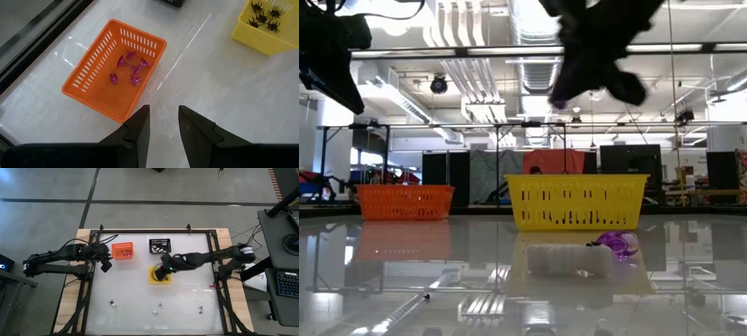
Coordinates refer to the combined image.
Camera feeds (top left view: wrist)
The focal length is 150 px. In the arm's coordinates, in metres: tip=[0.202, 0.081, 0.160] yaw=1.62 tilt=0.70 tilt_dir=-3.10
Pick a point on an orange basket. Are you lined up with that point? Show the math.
Orange basket: pixel (89, 79)
Spot straight below the gripper: (156, 129)
Error right in the image ≈ -0.121 m
Error up in the image ≈ 0.085 m
Image right, in the arm's axes = (cos(yaw), sin(yaw)) = (cos(1.62), sin(1.62)) = (-0.049, 0.999)
Image up, in the arm's axes = (-sin(yaw), cos(yaw)) = (-0.999, -0.049)
Move = error right · image right + error up · image up = -0.121 · (-0.049, 0.999) + 0.085 · (-0.999, -0.049) = (-0.079, -0.125) m
Target = tip + move = (0.202, 0.081) + (-0.079, -0.125) = (0.123, -0.044) m
Distance to move = √((-0.079)² + (-0.125)²) = 0.148 m
Lined up (within 0.02 m)? 0.148 ≥ 0.02, so no
